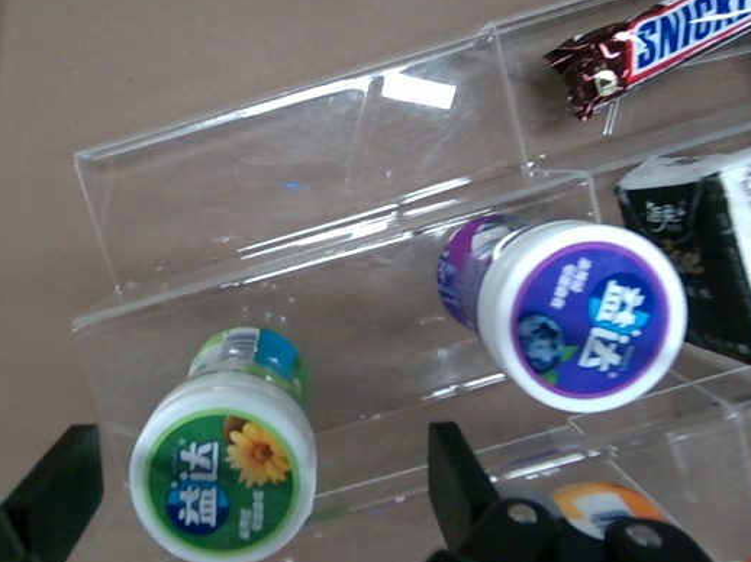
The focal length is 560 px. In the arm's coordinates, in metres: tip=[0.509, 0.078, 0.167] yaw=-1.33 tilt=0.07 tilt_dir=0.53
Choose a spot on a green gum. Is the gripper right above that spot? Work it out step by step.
Green gum: pixel (225, 462)
Going straight down, the gripper lands at: (273, 413)
Error right in the image ≈ -0.014 m
Error up in the image ≈ -0.013 m
Image right, in the arm's axes = (cos(yaw), sin(yaw)) = (cos(-1.33), sin(-1.33)) = (0.238, -0.971)
Image up, in the arm's axes = (-sin(yaw), cos(yaw)) = (0.971, 0.238)
Move = error right × image right + error up × image up = -0.014 × (0.238, -0.971) + (-0.013) × (0.971, 0.238) = (-0.016, 0.011) m
Goal = tip + move = (0.509, 0.078) + (-0.016, 0.011) = (0.493, 0.089) m
Length of the move = √((-0.016)² + 0.011²) = 0.019 m
Lined up (within 0.02 m)? 0.019 < 0.02, so yes
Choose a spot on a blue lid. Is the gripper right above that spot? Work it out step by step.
Blue lid: pixel (582, 315)
Going straight down, the gripper lands at: (273, 413)
Error right in the image ≈ 0.087 m
Error up in the image ≈ 0.029 m
Image right, in the arm's axes = (cos(yaw), sin(yaw)) = (cos(-1.33), sin(-1.33)) = (0.238, -0.971)
Image up, in the arm's axes = (-sin(yaw), cos(yaw)) = (0.971, 0.238)
Move = error right × image right + error up × image up = 0.087 × (0.238, -0.971) + 0.029 × (0.971, 0.238) = (0.049, -0.078) m
Goal = tip + move = (0.509, 0.078) + (0.049, -0.078) = (0.558, 0.000) m
Length of the move = √(0.049² + (-0.078)²) = 0.092 m
Lined up (within 0.02 m)? 0.092 ≥ 0.02, so no
